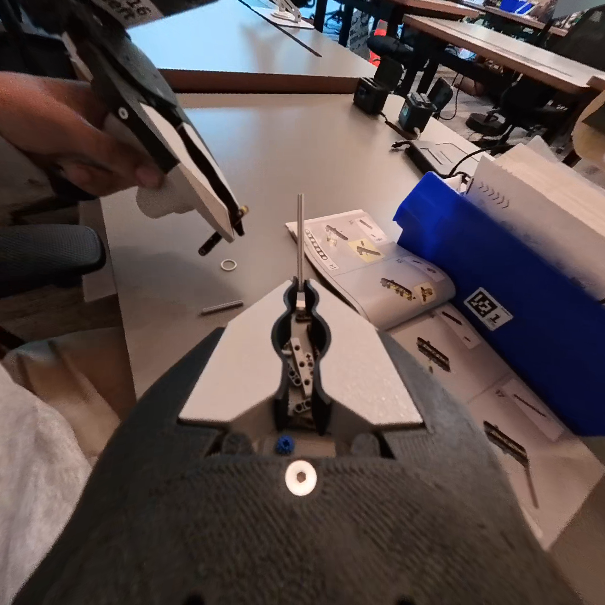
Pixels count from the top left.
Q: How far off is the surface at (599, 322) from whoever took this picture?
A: Around 7.3 inches.
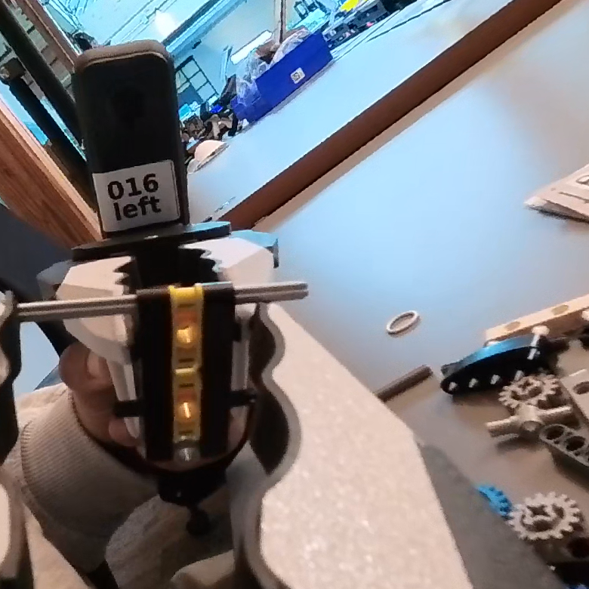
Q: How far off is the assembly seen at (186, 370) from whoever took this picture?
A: Around 5.9 inches.
